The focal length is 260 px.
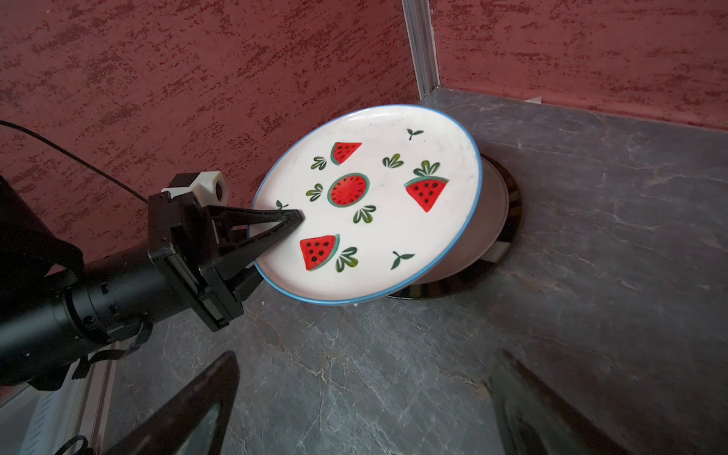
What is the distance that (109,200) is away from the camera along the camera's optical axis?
1.237 ft

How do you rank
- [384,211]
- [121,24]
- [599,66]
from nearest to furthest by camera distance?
[384,211]
[121,24]
[599,66]

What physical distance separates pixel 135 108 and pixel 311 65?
0.874ft

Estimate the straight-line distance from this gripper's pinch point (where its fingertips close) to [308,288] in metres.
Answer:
0.10

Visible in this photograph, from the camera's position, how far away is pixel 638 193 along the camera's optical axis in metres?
0.25

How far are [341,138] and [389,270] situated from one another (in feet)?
0.53

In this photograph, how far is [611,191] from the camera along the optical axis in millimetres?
265

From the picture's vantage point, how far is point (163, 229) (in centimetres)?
16.5

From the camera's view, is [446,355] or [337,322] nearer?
[446,355]

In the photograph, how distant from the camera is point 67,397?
1.187ft

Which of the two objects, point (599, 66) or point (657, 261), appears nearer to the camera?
point (657, 261)

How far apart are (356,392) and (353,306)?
0.08 meters

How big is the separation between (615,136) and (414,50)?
0.38 meters

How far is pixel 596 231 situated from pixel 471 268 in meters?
0.13

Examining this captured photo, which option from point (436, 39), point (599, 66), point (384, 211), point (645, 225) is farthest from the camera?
point (436, 39)

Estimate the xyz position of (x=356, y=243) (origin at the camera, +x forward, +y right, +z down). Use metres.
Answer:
(0.204, -0.002, 0.017)

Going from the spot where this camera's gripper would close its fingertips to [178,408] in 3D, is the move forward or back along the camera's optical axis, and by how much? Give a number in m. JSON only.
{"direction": "back", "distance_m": 0.025}

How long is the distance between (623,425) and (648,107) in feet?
1.16

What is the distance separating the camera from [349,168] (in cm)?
25.7

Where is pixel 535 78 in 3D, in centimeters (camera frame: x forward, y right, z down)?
(40.6, 28.0, -21.3)

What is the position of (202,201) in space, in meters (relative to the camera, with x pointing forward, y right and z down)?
(0.246, -0.151, -0.017)

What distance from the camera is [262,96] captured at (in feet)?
1.40

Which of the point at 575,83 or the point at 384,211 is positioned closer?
the point at 384,211

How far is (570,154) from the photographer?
0.31 meters

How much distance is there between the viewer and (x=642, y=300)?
7.91 inches

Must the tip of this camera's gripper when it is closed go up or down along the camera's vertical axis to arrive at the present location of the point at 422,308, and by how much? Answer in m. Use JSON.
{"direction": "down", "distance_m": 0.032}

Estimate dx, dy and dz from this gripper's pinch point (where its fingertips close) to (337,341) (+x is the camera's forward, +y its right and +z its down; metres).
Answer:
(0.176, -0.022, 0.069)
